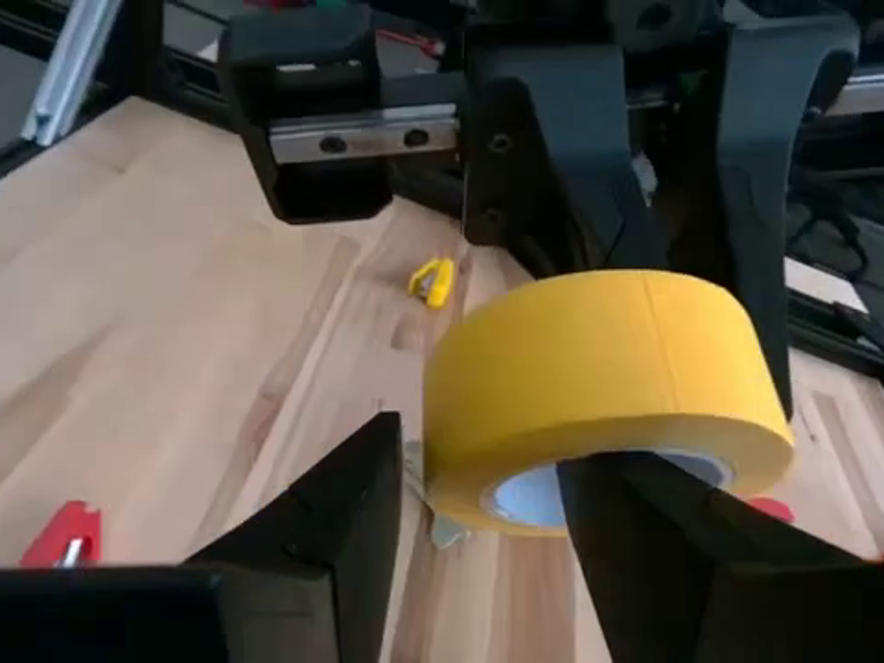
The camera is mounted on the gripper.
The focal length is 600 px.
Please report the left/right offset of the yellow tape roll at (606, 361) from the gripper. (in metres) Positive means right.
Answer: 0.014
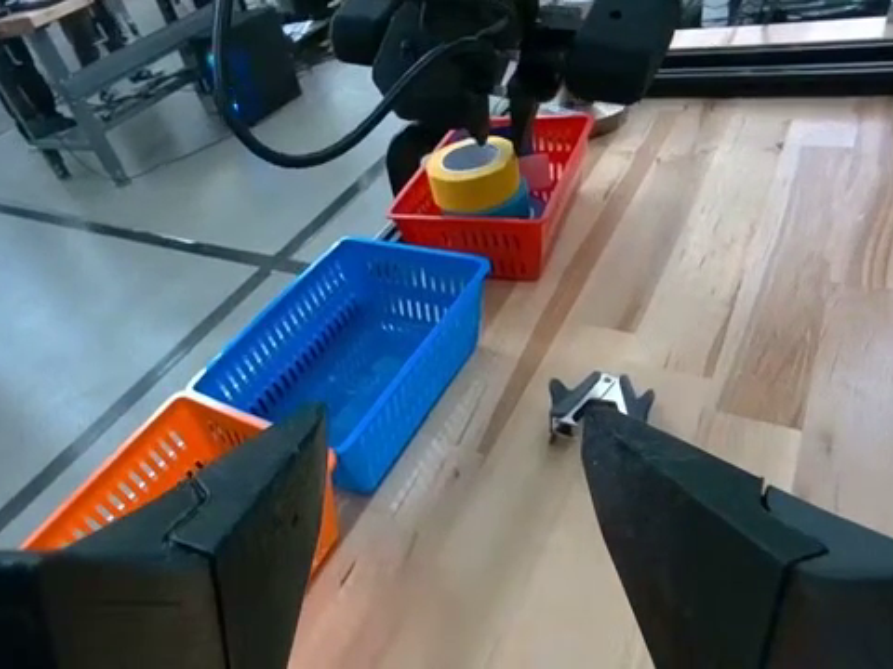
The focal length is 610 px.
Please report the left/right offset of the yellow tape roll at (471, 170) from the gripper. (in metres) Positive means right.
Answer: 0.033
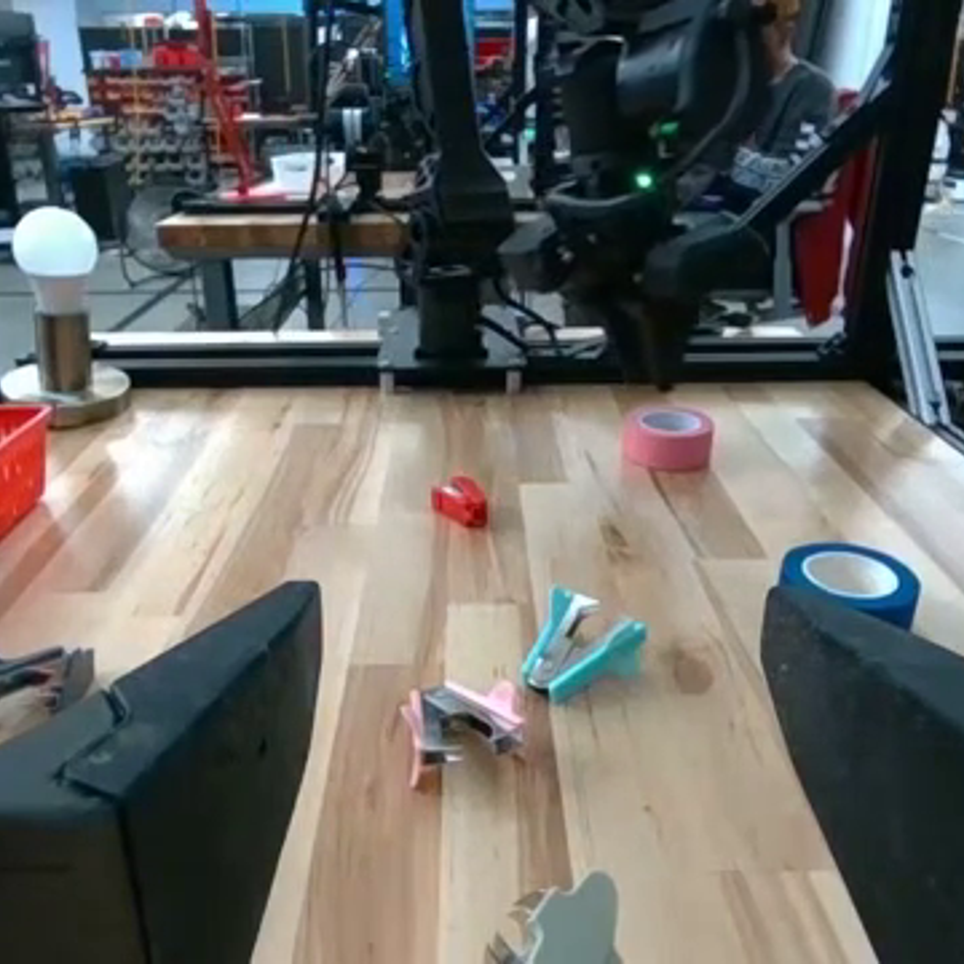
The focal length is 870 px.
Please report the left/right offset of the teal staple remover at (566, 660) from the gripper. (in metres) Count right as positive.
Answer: 0.033
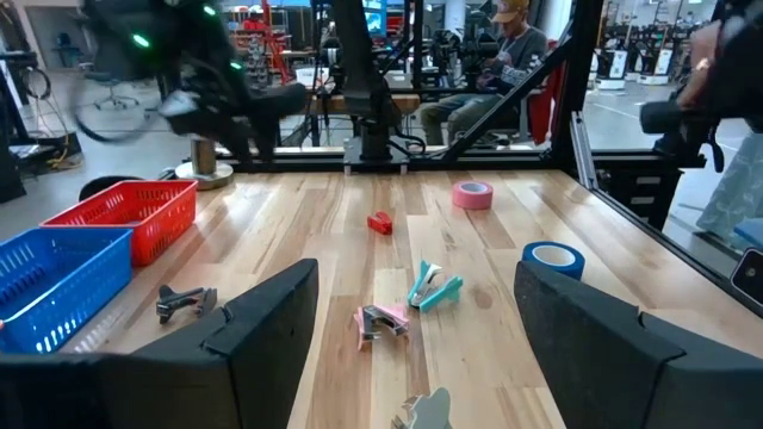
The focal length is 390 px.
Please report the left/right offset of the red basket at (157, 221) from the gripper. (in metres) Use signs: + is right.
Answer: -0.281
